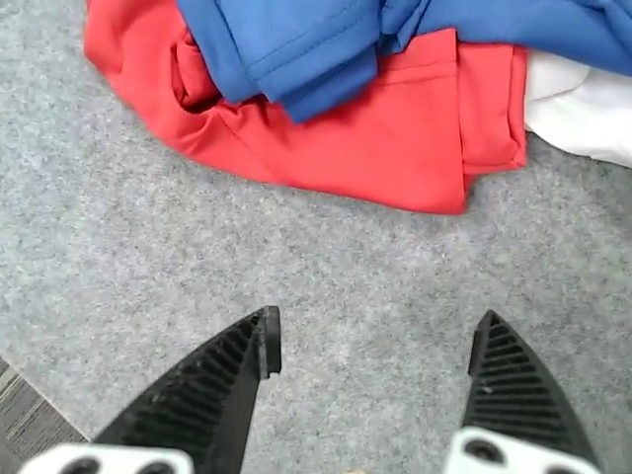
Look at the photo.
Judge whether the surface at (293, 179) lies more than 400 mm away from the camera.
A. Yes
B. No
B
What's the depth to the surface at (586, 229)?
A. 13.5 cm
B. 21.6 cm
B
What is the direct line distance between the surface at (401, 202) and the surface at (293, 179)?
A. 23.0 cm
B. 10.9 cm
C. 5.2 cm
C
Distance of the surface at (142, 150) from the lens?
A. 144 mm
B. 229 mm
B
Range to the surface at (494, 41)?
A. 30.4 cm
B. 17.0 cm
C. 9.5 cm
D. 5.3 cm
B
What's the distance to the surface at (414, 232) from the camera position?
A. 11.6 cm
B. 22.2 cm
B
